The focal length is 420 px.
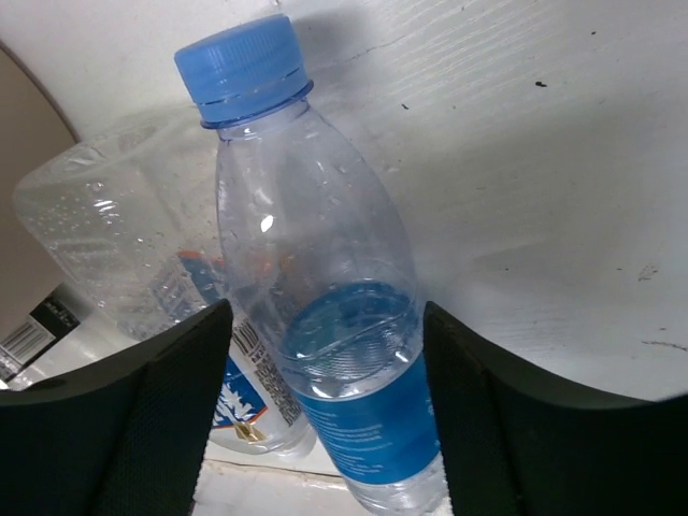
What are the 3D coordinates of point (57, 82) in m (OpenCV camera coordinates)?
(-0.125, -0.080, 0.182)

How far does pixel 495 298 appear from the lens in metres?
0.179

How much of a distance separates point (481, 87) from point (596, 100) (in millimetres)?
33

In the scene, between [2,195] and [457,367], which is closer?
[457,367]

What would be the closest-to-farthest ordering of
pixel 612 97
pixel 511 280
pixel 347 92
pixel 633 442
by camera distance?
pixel 633 442 < pixel 612 97 < pixel 347 92 < pixel 511 280

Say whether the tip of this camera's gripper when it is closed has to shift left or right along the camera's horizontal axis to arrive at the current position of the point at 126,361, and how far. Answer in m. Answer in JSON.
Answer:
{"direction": "left", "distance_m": 0.042}

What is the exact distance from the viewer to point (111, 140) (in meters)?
0.183

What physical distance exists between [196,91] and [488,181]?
3.86 inches

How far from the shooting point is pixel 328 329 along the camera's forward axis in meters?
0.142

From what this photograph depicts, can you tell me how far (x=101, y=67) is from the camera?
0.170m

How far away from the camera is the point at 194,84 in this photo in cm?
11.0

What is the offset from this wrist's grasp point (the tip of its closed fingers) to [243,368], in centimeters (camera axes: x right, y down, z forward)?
(-3.4, 2.5, 2.0)

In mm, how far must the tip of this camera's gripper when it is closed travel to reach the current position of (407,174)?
58

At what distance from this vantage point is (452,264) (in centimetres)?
17.5

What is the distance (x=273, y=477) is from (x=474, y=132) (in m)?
0.378

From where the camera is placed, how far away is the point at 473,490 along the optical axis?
9.2cm

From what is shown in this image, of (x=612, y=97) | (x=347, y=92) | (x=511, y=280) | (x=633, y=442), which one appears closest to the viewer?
(x=633, y=442)

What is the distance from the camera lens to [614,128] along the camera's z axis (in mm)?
124

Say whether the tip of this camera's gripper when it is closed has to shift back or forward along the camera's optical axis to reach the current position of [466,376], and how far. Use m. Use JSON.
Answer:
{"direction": "back", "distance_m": 0.053}

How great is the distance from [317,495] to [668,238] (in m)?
0.362

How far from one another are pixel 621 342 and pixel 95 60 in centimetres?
24.4

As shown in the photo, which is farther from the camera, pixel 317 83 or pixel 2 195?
pixel 2 195

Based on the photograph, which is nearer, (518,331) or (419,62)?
(419,62)

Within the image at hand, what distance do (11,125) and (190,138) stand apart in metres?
0.080

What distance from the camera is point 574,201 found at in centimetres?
14.2

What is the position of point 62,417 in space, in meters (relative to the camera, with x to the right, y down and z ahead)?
(-0.043, 0.023, 0.063)

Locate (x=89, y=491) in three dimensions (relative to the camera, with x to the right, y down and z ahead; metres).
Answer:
(-0.044, 0.039, 0.072)
